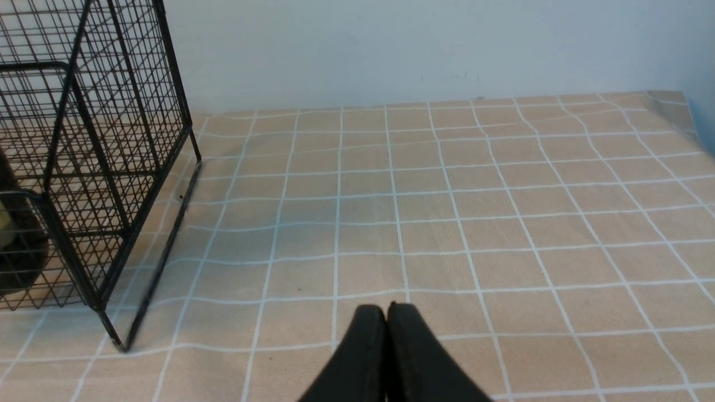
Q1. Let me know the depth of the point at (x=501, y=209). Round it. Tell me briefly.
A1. 42 centimetres from the camera.

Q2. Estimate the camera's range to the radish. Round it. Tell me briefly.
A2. This photo doesn't show any radish.

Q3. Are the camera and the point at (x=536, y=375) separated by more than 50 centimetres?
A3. No

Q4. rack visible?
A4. Yes

